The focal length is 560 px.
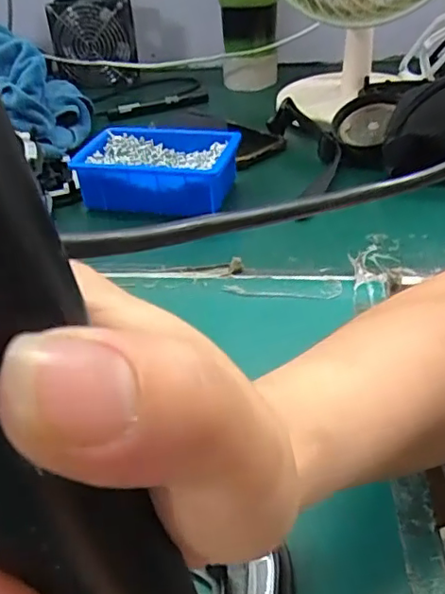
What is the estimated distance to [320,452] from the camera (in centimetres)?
15.9

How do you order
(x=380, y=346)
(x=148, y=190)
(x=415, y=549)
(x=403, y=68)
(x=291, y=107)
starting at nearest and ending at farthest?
(x=380, y=346) < (x=415, y=549) < (x=148, y=190) < (x=291, y=107) < (x=403, y=68)

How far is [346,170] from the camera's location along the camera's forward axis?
589mm

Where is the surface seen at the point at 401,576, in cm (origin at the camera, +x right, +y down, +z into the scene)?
(7.9, 12.4, 24.7)

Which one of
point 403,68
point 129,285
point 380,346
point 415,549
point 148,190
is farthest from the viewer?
point 403,68

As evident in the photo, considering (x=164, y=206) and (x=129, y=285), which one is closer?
(x=129, y=285)

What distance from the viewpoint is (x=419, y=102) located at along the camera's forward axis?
554 millimetres

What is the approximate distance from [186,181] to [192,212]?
4.8 centimetres

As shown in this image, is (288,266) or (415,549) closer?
(415,549)

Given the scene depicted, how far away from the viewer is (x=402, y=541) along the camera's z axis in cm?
26.2

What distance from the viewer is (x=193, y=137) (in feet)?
1.899

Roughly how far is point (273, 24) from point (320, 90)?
0.145 metres

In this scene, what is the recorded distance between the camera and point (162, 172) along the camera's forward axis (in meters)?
0.504

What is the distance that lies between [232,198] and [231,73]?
1.097ft

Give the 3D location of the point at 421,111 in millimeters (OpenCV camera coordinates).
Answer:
(192, -179, 549)

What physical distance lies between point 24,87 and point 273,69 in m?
0.382

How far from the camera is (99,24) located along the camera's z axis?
893mm

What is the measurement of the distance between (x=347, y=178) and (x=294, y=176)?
0.080 meters

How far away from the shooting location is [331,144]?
600 mm

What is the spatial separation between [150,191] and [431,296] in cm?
32.8

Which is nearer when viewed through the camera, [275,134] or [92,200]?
[92,200]

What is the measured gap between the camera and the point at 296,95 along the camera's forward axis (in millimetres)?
720

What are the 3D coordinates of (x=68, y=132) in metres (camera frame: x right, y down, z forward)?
(-0.190, -0.202, 0.694)
